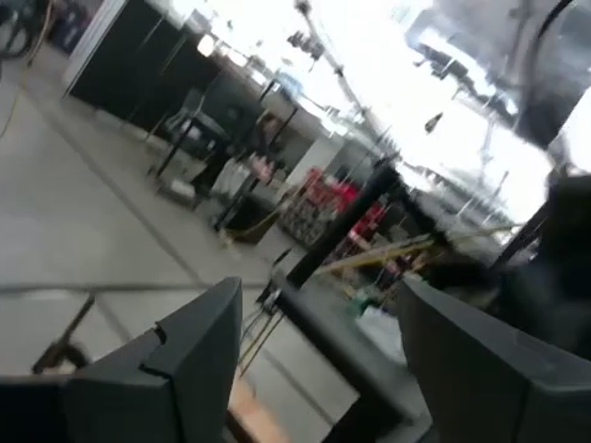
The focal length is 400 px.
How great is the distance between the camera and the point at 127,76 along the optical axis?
16.368 ft

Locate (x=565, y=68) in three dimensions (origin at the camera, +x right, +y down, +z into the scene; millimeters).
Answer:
(1730, -983, 2585)

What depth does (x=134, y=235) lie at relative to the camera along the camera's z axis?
9.990ft

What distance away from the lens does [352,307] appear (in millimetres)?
1159

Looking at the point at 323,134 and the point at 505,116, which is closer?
the point at 505,116

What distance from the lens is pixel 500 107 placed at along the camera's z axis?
3.649m

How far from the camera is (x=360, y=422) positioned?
2.729 ft

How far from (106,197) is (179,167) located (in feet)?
5.496

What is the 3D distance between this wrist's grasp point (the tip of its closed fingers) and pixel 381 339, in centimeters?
100.1

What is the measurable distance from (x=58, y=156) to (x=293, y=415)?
2833 millimetres

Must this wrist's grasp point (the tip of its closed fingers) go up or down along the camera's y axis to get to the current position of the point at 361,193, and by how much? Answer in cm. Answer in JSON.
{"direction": "up", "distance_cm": 8.8}

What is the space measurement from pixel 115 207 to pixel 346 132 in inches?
117.34

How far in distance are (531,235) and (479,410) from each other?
33.31 inches

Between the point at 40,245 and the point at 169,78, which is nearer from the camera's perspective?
the point at 40,245

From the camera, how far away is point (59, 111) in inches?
172.56

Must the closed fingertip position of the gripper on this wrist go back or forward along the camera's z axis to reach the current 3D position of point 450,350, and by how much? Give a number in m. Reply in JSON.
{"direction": "back", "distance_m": 0.030}

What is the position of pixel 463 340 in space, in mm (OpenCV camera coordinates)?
(31, 22, 75)

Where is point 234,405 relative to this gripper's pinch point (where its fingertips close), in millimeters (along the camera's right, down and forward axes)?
(-113, 299, 574)

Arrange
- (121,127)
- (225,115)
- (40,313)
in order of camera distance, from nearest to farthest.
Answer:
(40,313)
(225,115)
(121,127)

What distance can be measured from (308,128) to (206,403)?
5119 millimetres

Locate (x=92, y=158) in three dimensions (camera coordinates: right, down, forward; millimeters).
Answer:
(-1984, -621, 3841)

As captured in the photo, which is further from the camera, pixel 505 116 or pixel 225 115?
pixel 225 115

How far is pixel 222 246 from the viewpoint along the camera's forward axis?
4.103 metres

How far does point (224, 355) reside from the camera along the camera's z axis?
0.086 meters

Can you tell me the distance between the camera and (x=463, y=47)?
11.249ft

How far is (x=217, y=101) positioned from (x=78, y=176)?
170.4 centimetres

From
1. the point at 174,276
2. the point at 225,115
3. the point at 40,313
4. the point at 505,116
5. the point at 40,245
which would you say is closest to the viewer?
the point at 40,313
